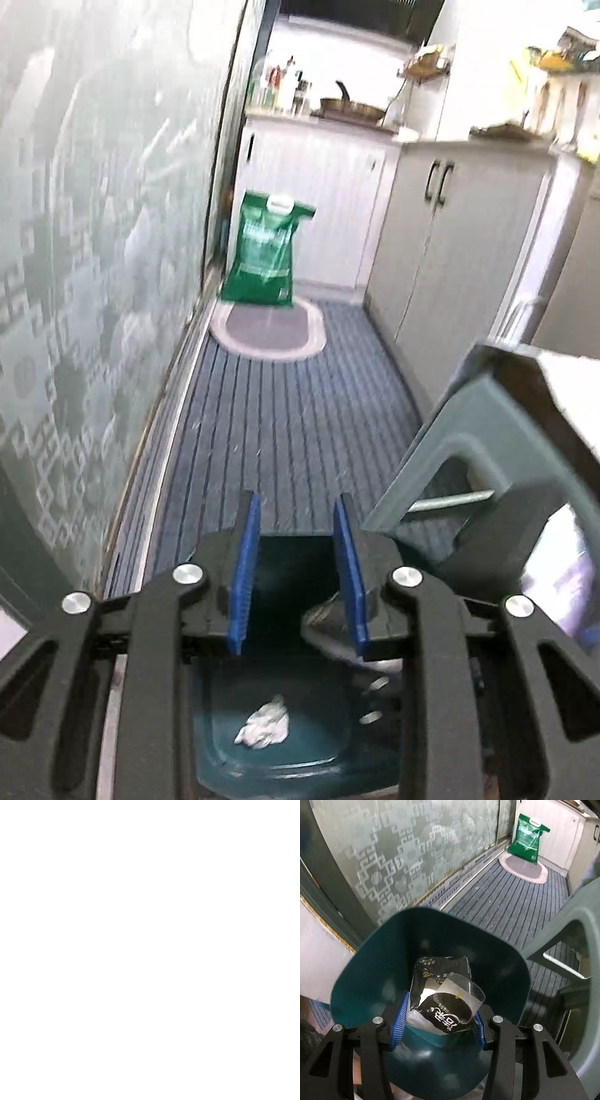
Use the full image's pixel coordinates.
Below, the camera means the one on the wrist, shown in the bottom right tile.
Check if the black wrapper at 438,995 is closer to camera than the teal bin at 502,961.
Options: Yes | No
Yes

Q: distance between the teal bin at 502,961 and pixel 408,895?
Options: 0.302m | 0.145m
0.302m

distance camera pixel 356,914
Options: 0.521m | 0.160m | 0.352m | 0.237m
0.237m

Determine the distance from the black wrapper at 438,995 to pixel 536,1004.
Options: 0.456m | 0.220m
0.456m

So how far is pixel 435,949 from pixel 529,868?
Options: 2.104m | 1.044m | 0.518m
1.044m

